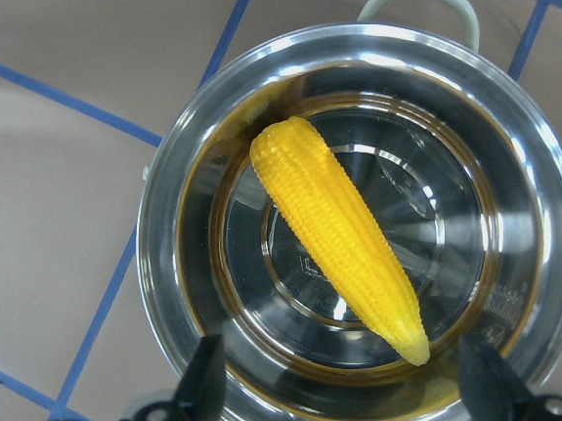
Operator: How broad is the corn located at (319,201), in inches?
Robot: I'd say 1.7 inches.
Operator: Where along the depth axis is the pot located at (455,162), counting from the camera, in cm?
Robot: Somewhere near 30.5 centimeters.
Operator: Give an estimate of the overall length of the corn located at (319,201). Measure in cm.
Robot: I'd guess 17.9 centimeters.
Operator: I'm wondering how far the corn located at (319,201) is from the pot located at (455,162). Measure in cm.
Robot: I get 9.9 centimeters.
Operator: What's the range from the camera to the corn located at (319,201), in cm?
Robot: Looks like 28.3 centimeters.
